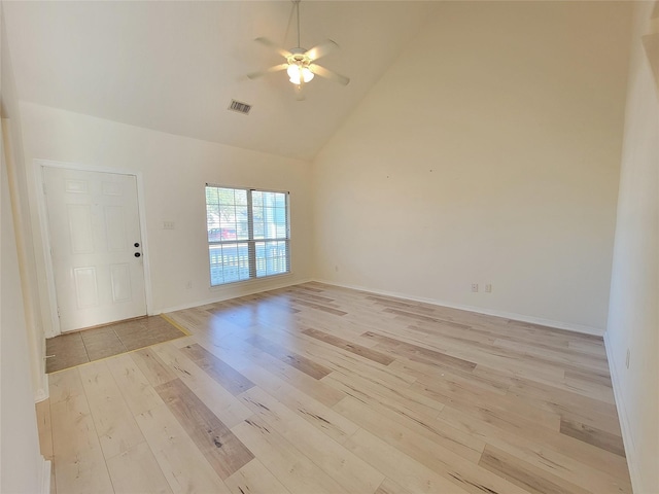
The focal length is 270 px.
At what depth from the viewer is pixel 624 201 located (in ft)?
8.38

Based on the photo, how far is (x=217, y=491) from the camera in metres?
1.37

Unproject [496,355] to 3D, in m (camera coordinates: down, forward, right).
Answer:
(1.08, 2.71, 1.66)

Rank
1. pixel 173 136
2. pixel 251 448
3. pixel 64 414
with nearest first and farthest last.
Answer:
pixel 251 448, pixel 64 414, pixel 173 136

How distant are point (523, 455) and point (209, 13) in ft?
14.7

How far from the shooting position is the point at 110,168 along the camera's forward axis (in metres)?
3.58

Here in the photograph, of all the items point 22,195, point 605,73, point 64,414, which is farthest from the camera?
point 605,73

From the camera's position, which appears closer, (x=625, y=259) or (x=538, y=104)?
(x=625, y=259)

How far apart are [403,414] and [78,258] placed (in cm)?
410

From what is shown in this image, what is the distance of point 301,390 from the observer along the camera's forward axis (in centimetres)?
217

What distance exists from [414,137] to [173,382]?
4453 mm

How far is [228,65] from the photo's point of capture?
133 inches

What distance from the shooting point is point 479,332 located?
3238mm

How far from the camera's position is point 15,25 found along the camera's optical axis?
7.88 feet

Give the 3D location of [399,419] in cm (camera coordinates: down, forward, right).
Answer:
(117, 186, 47)

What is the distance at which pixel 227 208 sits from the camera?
481 centimetres

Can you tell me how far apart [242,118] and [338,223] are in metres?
2.57

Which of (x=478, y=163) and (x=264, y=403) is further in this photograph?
(x=478, y=163)

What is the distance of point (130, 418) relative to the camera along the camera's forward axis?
189cm

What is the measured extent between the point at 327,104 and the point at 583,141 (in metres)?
3.53

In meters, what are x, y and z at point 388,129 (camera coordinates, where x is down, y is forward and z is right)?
(-2.01, 4.66, 1.01)

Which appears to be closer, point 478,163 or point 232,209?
point 478,163

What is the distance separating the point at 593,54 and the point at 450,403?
395cm
